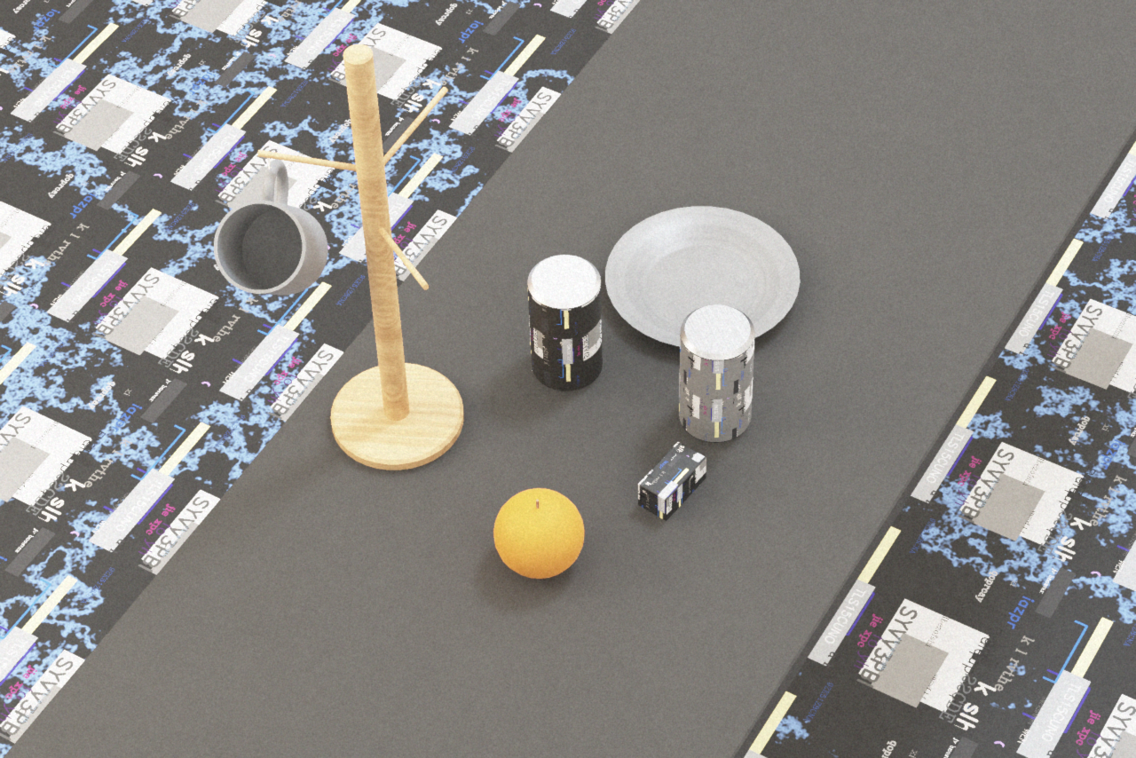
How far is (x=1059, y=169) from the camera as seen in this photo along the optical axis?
269.2 cm

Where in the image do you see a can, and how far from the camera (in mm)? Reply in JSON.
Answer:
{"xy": [716, 373], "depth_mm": 2395}

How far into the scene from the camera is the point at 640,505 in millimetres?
2426

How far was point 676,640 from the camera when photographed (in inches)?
91.78

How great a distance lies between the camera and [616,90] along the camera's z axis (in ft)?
9.126

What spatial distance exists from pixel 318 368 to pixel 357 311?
0.106 m

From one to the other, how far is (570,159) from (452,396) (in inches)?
13.36

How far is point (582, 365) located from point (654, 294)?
5.48 inches

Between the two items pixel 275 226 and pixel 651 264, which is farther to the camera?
pixel 651 264

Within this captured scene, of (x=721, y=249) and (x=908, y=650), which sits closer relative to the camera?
(x=721, y=249)

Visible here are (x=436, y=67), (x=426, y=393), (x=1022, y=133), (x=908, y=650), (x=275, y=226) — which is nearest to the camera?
(x=275, y=226)

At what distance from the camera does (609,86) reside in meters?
2.785

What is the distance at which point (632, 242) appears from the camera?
8.591 ft

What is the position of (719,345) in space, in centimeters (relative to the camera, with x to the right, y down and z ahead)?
(13.3, -2.9, 238.8)

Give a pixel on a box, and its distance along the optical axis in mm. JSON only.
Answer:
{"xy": [672, 481], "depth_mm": 2405}

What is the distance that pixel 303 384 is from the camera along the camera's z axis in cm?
341.2

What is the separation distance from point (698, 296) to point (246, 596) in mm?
530

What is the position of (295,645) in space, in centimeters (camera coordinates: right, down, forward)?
(-23.4, 22.9, 233.7)

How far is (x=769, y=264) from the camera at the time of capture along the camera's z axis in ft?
8.538
